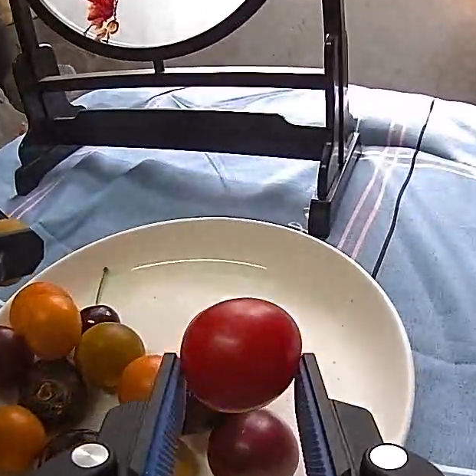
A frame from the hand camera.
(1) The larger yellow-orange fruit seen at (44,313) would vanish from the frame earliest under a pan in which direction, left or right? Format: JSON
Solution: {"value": "right"}
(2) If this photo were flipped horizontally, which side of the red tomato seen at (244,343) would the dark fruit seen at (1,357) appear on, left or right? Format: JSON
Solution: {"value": "right"}
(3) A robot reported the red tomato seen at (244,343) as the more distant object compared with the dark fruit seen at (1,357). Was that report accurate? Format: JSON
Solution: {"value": "no"}
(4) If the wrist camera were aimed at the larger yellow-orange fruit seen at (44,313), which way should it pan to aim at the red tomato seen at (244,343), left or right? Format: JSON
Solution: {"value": "right"}
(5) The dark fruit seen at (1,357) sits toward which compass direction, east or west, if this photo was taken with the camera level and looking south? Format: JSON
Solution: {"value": "east"}
